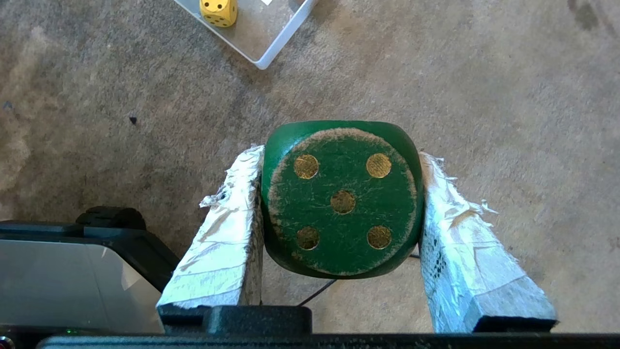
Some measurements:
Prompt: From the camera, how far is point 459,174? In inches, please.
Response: 22.9 in

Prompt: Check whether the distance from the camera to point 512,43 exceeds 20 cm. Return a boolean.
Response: true

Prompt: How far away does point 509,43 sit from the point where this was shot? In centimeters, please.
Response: 57.9 cm

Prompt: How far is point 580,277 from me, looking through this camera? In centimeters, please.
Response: 60.5 cm

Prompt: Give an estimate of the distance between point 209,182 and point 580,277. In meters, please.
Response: 0.745 m

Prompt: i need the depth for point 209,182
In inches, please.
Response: 22.7 in

